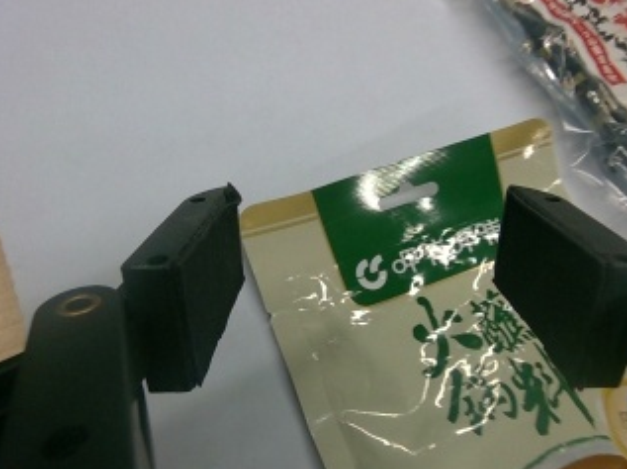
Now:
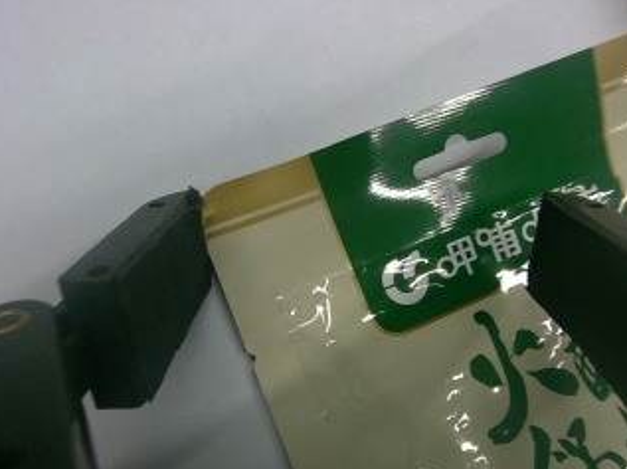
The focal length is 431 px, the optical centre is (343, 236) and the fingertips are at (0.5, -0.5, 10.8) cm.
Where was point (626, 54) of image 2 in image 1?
[511, 138]
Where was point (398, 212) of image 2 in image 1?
[369, 229]
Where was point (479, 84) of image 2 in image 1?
[422, 154]
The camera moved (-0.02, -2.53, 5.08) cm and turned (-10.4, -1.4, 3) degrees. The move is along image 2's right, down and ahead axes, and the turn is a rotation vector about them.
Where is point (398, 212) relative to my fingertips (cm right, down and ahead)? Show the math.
Same point in image 1: (369, 229)
Lens distortion: small
Corrected for the turn = (369, 229) rotated by (10.4, 1.4, -3) degrees = (378, 148)
Shift in y = 148 − 212 = -64 px
Pixels from centre = 148 − 236 = -88 px
Depth = (focal length × move down − pixels from centre × move ahead) ÷ shift = (431 × (-2.53) − (-88) × 5.08) ÷ (-64) = (-1090.43 − (-447.04)) ÷ (-64) = -643.39 ÷ (-64) = 10.1 cm
Right of the camera = (x − centre x) × depth ÷ focal length = (398 − 343) × 10.1 ÷ 431 = 1.3 cm
Down from the camera = (y − centre y) × depth ÷ focal length = (212 − 236) × 10.1 ÷ 431 = -0.6 cm
Offset = (right, down, depth) − fingertips = (1.3, -0.6, 10.1) − (0.5, -0.5, 10.8) = (0.8, -0.1, -0.7) cm
Between the fingers? yes
